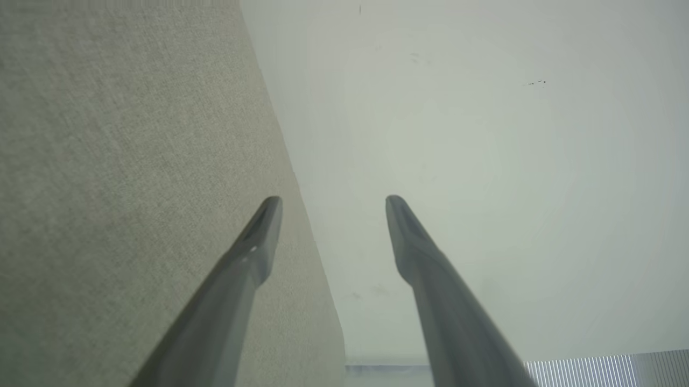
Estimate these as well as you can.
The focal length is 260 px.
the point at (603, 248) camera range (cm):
77.5
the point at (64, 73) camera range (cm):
12.1
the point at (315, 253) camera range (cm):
48.3
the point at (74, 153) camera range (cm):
12.2
